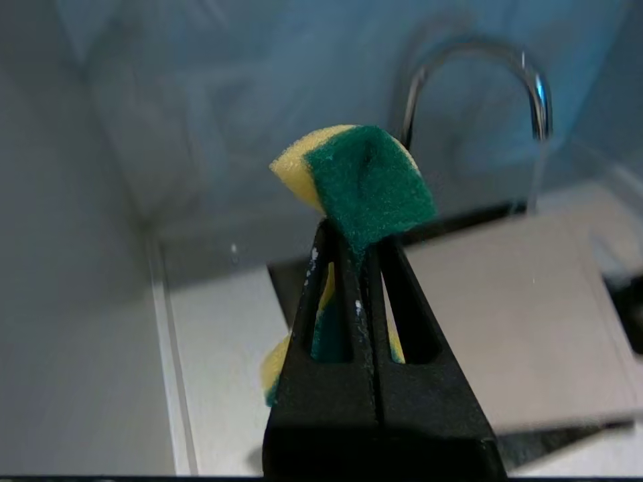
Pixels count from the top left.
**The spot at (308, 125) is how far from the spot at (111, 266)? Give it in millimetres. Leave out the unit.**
370

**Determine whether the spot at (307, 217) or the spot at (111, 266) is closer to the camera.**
spot at (111, 266)

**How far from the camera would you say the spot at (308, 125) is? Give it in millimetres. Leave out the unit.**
692

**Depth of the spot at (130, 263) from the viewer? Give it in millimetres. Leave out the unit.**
551

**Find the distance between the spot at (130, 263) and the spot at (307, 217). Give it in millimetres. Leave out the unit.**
307

